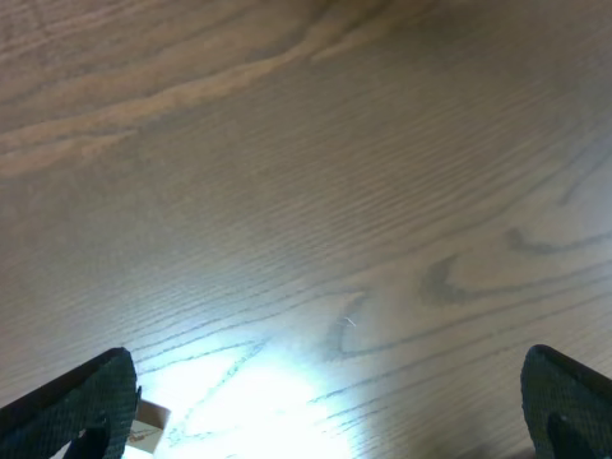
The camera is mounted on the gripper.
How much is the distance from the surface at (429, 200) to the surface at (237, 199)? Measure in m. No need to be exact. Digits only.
0.15
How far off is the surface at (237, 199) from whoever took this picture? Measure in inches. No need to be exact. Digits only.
12
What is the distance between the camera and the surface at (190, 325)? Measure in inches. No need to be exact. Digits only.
13
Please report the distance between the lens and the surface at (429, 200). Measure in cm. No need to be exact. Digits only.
32
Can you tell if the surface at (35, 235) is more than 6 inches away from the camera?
yes
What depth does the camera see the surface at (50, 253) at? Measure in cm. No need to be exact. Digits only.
31
